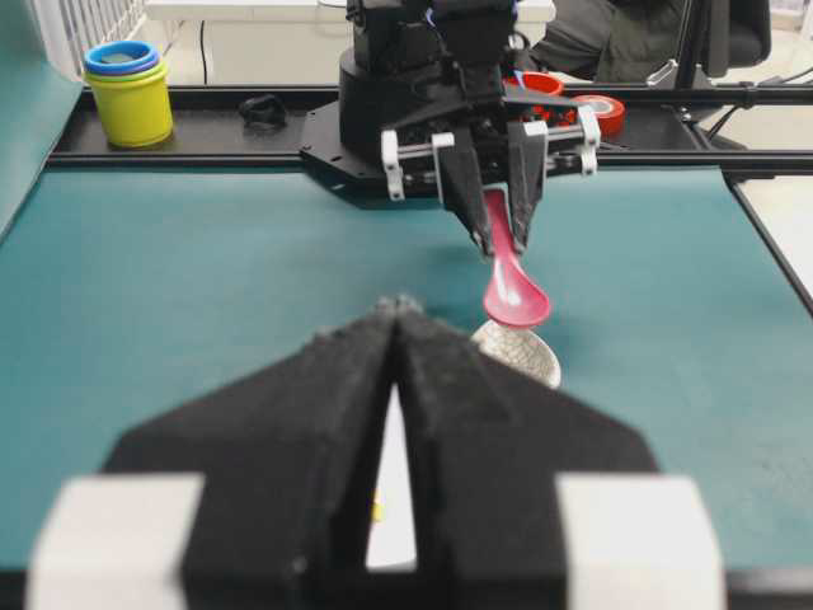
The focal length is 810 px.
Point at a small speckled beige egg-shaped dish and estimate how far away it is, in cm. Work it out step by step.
Pixel: (520, 350)
Edges: (480, 327), (560, 368)
Apparent size = √((560 - 480)² + (368 - 327)²) = 90 px
True size ≈ 6.0 cm
Depth = focal length × true size / apparent size = 810 × 6.0 / 90 = 54.0 cm
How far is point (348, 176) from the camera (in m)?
0.712
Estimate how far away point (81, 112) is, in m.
0.856
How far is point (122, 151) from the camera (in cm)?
78.2
